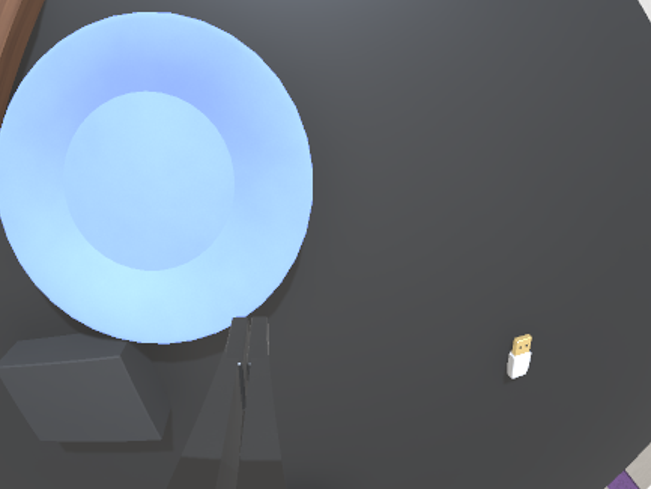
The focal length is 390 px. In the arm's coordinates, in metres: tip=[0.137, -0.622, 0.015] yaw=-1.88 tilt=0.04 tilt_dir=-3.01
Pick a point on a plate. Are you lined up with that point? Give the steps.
Plate: at (154, 178)
Where the gripper would land: (253, 290)
Offset right in the picture ≈ -0.045 m
Offset up in the picture ≈ 0.052 m
Picture right, in the arm's axes = (cos(yaw), sin(yaw)) = (cos(-1.88), sin(-1.88)) = (-0.304, -0.953)
Picture up, in the arm's axes = (-sin(yaw), cos(yaw)) = (0.953, -0.304)
Move = offset right × picture right + offset up × picture up = -0.045 × (-0.304, -0.953) + 0.052 × (0.953, -0.304) = (0.063, 0.027) m
Goal = tip + move = (0.137, -0.622) + (0.063, 0.027) = (0.200, -0.595) m
Length of the move = √(0.063² + 0.027²) = 0.069 m
Lined up (within 0.02 m)? 0.069 ≥ 0.02, so no
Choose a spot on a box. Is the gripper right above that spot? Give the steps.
Box: at (86, 388)
Where the gripper would land: (253, 290)
Offset right in the picture ≈ -0.092 m
Offset up in the picture ≈ -0.050 m
Picture right, in the arm's axes = (cos(yaw), sin(yaw)) = (cos(-1.88), sin(-1.88)) = (-0.304, -0.953)
Picture up, in the arm's axes = (-sin(yaw), cos(yaw)) = (0.953, -0.304)
Move = offset right × picture right + offset up × picture up = -0.092 × (-0.304, -0.953) + (-0.050) × (0.953, -0.304) = (-0.020, 0.103) m
Goal = tip + move = (0.137, -0.622) + (-0.020, 0.103) = (0.117, -0.519) m
Length of the move = √((-0.020)² + 0.103²) = 0.105 m
Lined up (within 0.02 m)? 0.105 ≥ 0.02, so no
